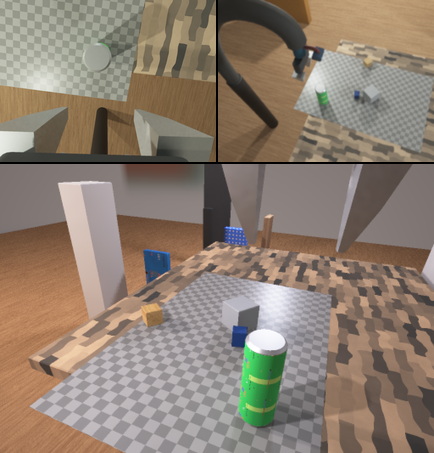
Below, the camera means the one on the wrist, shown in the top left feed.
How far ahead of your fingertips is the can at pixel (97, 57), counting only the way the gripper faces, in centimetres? 12.9
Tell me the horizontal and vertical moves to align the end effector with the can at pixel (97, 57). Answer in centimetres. left by 1.2; up by 4.8
